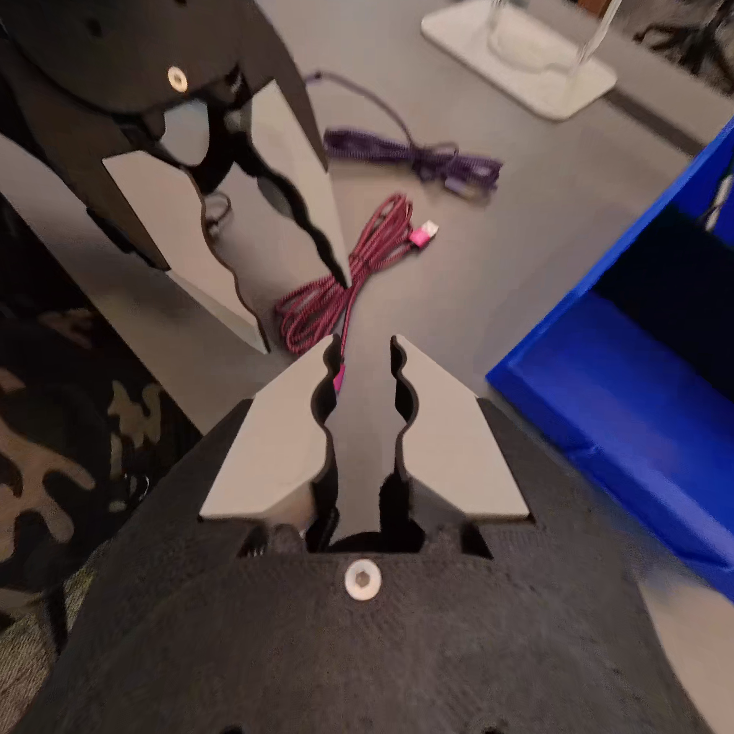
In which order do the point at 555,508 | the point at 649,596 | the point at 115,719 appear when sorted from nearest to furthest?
the point at 115,719 → the point at 555,508 → the point at 649,596

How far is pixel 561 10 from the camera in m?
0.460

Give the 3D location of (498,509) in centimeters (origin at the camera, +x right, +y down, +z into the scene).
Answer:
(2.7, 3.0, 6.4)

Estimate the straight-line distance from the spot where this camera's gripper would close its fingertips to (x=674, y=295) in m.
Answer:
0.230

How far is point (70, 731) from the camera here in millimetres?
36

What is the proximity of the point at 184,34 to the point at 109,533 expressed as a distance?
0.334 metres

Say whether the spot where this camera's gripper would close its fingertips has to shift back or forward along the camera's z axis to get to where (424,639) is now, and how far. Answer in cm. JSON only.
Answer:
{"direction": "back", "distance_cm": 10.9}

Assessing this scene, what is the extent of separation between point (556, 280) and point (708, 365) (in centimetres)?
12.2

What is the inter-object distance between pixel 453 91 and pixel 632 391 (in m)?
0.364

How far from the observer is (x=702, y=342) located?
224 mm

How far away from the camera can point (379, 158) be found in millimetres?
278

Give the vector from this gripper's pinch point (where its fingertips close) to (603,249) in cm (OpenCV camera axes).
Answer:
(21.9, -9.4, 13.3)

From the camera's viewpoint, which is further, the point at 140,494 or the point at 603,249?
the point at 603,249

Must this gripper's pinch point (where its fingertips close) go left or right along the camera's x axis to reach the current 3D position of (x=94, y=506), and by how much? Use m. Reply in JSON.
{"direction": "left", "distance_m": 0.207}

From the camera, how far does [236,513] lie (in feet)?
0.206

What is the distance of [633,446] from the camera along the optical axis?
213 mm

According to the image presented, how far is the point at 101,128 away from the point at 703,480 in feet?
1.225

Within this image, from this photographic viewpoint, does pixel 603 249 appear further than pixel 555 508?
Yes

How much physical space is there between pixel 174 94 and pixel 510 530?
17.3 cm

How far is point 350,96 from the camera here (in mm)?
322

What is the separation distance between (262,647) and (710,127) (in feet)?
2.167

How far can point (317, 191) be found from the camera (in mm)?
158

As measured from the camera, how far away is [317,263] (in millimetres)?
241

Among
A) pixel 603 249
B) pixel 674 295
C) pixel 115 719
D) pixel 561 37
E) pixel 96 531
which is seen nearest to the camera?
pixel 115 719

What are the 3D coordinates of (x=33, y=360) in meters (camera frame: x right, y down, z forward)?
(-0.266, -0.005, 0.246)

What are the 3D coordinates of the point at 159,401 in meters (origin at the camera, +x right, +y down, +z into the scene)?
(-0.179, 0.030, 0.266)

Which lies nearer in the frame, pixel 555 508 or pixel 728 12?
pixel 555 508
